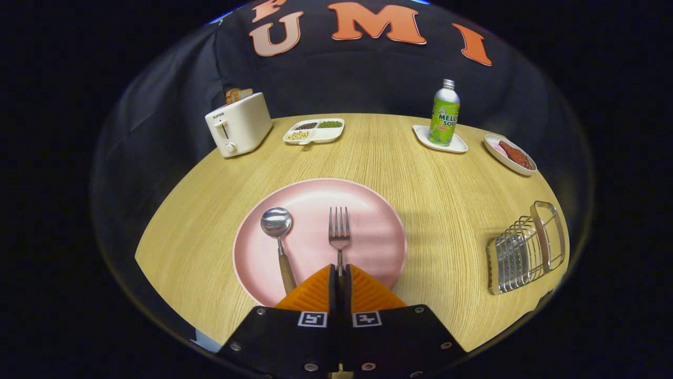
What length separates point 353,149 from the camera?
38.6 cm

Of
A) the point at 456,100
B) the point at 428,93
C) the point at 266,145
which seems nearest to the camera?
the point at 456,100

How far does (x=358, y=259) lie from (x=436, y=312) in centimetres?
12.4

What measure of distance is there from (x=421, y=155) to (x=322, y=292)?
363 millimetres

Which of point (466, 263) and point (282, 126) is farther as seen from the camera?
point (282, 126)

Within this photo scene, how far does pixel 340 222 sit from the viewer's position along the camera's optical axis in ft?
0.705

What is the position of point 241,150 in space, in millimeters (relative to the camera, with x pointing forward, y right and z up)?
(394, -266, 142)

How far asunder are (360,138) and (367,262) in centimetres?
35.8

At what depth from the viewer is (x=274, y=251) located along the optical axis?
19.8cm

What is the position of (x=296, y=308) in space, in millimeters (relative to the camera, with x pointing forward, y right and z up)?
(75, -25, -72)

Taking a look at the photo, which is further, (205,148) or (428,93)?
(205,148)

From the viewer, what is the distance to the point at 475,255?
166 millimetres

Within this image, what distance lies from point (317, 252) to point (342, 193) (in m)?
0.107

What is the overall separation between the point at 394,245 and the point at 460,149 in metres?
0.358

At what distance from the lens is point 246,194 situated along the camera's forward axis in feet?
0.966

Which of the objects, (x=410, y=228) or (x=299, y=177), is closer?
(x=410, y=228)

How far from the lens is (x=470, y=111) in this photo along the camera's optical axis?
1.551ft

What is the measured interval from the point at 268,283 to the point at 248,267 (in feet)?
0.114

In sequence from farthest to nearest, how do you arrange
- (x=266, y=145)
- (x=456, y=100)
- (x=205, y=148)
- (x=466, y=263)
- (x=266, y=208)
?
1. (x=205, y=148)
2. (x=266, y=145)
3. (x=456, y=100)
4. (x=266, y=208)
5. (x=466, y=263)

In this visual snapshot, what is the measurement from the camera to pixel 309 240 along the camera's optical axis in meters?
0.211

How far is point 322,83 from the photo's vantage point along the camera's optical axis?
568 mm

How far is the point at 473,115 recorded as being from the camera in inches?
18.98

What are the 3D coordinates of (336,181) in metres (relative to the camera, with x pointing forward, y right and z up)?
(0.258, -0.005, 0.026)
